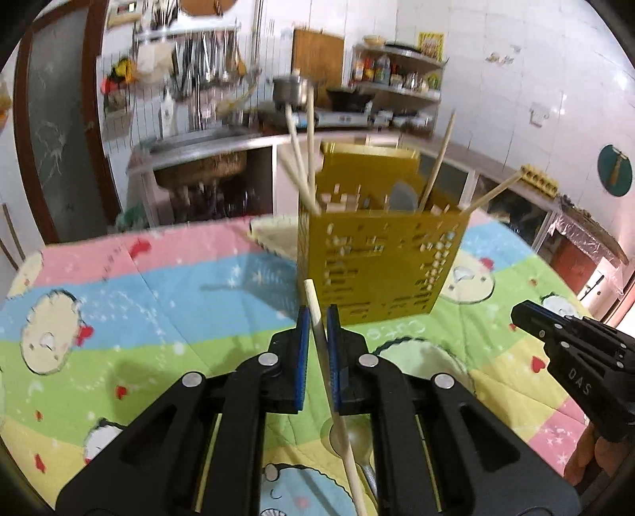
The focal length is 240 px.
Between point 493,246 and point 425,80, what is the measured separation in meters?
1.79

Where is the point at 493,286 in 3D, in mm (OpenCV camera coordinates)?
(255, 49, 288)

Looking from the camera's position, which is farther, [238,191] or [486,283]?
[238,191]

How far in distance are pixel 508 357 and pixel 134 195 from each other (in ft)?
5.49

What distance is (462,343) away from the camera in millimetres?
225

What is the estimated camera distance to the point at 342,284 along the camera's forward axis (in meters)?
0.21

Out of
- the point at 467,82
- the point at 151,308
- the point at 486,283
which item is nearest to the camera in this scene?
the point at 151,308

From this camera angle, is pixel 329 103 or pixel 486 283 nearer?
pixel 486 283

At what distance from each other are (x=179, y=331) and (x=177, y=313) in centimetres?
2.4

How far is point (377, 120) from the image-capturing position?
131.6 cm

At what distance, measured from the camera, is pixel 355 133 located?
1.19 m

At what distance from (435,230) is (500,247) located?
0.957 ft

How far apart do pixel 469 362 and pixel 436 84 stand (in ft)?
6.76

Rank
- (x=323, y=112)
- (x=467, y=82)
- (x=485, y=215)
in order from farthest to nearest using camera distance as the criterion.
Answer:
(x=467, y=82) → (x=323, y=112) → (x=485, y=215)

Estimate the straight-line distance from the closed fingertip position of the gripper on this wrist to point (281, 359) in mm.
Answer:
49

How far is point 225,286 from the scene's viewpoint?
0.879 ft

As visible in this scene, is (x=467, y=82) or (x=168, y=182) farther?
(x=467, y=82)

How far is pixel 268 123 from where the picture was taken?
1.16m

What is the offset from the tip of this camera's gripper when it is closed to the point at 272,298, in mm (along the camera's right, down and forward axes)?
(-49, 15, 133)

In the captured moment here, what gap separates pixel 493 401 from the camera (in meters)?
0.16

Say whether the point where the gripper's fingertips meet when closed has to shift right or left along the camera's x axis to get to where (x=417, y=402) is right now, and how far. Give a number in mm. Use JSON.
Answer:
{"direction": "right", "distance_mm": 32}

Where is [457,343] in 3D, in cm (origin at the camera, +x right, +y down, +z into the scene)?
(15.5, 10.0, 22.5)

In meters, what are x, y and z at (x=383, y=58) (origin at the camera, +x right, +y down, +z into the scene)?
(0.511, -1.496, 1.393)

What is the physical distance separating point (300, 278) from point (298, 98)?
1150 millimetres

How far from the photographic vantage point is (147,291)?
24.4 cm

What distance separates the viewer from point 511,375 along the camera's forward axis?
181mm

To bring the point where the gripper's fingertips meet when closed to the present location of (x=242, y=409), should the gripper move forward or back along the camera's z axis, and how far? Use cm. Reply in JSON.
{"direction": "back", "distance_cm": 7.6}
